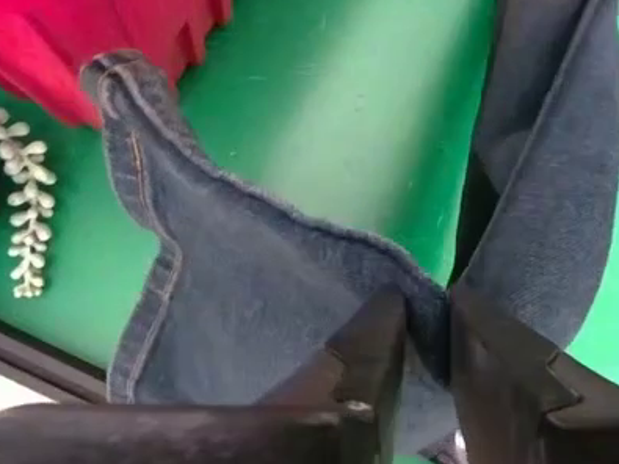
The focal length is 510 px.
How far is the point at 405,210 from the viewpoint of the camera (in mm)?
327

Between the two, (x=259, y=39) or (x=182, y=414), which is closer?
(x=182, y=414)

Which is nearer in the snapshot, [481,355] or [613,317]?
[481,355]

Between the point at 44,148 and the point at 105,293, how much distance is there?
0.09 m

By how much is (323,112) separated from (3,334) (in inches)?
8.86

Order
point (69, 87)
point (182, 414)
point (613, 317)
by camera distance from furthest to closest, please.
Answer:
point (613, 317), point (69, 87), point (182, 414)

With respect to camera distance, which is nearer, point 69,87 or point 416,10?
point 69,87

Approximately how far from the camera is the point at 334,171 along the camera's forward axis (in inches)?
12.95

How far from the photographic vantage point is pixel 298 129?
0.33m

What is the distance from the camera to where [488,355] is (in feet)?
0.25

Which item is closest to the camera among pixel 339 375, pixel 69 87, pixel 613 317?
pixel 339 375

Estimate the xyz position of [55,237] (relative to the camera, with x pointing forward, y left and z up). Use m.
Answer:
(0.316, 0.147, -0.003)

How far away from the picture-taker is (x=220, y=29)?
337 mm

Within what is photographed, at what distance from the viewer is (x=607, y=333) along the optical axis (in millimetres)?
323

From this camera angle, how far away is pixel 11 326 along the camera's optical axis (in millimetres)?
309

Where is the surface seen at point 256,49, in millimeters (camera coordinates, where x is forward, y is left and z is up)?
(337, 34, 119)

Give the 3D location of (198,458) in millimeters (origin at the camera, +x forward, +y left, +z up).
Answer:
(37, 8, -16)

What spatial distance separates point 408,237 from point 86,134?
20.6 cm

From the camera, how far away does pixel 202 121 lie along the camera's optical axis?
0.33 meters

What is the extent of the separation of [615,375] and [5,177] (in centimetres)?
39.6

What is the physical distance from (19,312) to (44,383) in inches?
1.71

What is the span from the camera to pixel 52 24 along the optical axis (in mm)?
179
